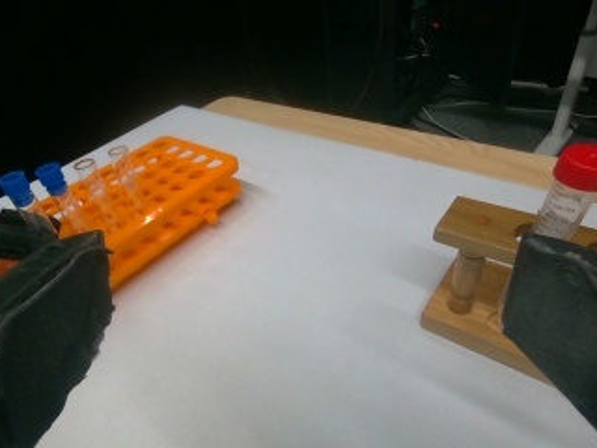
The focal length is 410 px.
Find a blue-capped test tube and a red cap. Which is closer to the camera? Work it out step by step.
Blue-capped test tube: at (13, 182), depth ≈ 26.4 cm
Red cap: at (586, 168), depth ≈ 16.2 cm
Comparison: 16.2 < 26.4
Closer to the camera: red cap
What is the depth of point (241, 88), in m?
1.661
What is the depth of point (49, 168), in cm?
27.8
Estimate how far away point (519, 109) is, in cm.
173.9
